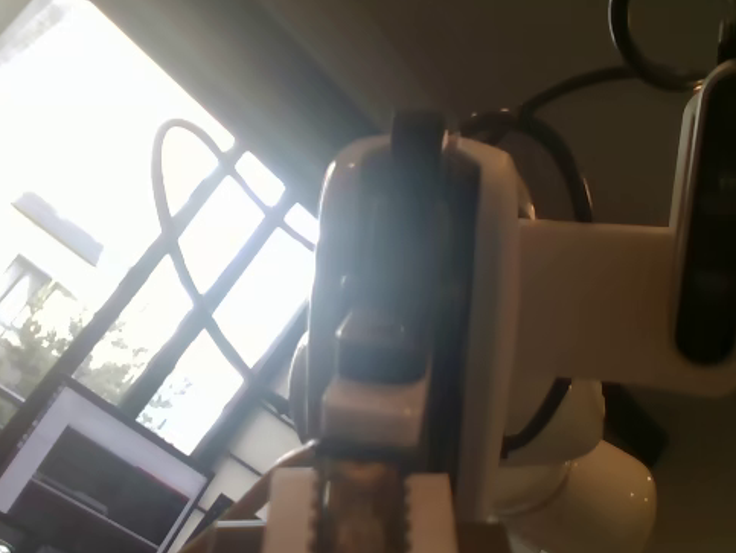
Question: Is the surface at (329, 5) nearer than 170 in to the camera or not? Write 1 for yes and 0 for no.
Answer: 1

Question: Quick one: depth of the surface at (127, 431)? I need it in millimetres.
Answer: ~2263 mm

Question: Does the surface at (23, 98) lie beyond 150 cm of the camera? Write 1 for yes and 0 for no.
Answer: 1

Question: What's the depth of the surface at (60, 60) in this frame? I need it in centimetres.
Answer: ~291.2 cm

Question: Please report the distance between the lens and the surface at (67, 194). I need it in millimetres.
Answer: ~3007 mm

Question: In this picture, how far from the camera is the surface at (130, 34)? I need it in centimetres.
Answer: ~279.7 cm

